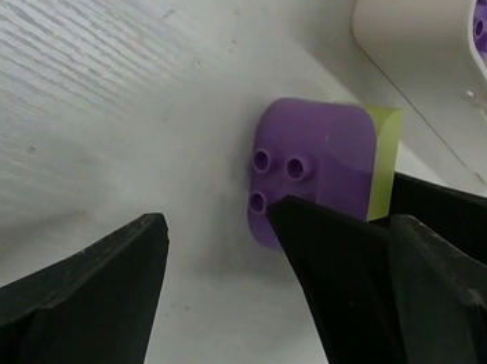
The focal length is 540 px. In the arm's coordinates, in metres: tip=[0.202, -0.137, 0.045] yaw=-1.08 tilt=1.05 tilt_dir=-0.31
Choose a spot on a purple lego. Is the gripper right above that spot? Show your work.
Purple lego: at (313, 152)
Where the gripper would land: (171, 192)
Error right in the image ≈ 0.040 m
Error up in the image ≈ 0.011 m
Image right, in the arm's axes = (cos(yaw), sin(yaw)) = (cos(-1.08), sin(-1.08)) = (0.471, -0.882)
Image up, in the arm's axes = (-sin(yaw), cos(yaw)) = (0.882, 0.471)
Move = error right · image right + error up · image up = 0.040 · (0.471, -0.882) + 0.011 · (0.882, 0.471) = (0.029, -0.030) m
Goal = tip + move = (0.202, -0.137) + (0.029, -0.030) = (0.231, -0.167) m
Distance to move = √(0.029² + (-0.030)²) = 0.042 m
Lined up (within 0.02 m)? 0.042 ≥ 0.02, so no
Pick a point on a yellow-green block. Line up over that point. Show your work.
Yellow-green block: at (388, 117)
Where the gripper would land: (171, 192)
Error right in the image ≈ 0.085 m
Error up in the image ≈ 0.017 m
Image right, in the arm's axes = (cos(yaw), sin(yaw)) = (cos(-1.08), sin(-1.08)) = (0.471, -0.882)
Image up, in the arm's axes = (-sin(yaw), cos(yaw)) = (0.882, 0.471)
Move = error right · image right + error up · image up = 0.085 · (0.471, -0.882) + 0.017 · (0.882, 0.471) = (0.055, -0.067) m
Goal = tip + move = (0.202, -0.137) + (0.055, -0.067) = (0.257, -0.204) m
Distance to move = √(0.055² + (-0.067)²) = 0.087 m
Lined up to begin with (within 0.02 m)? 0.087 ≥ 0.02, so no
